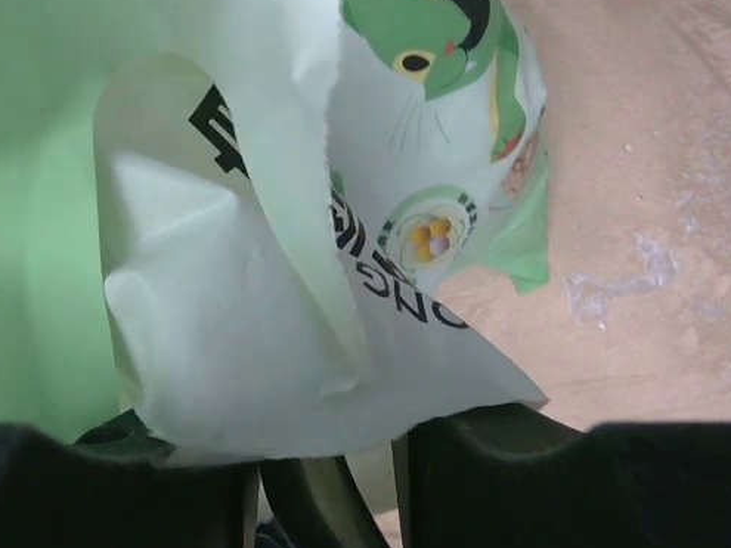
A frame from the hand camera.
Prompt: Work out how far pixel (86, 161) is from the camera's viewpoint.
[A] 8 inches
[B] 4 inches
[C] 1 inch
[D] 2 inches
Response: [B]

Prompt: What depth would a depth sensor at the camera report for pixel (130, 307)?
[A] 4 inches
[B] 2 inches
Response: [A]

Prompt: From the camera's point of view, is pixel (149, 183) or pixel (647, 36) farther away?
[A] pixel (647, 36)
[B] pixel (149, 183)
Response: [A]

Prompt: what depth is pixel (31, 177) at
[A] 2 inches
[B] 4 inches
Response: [B]

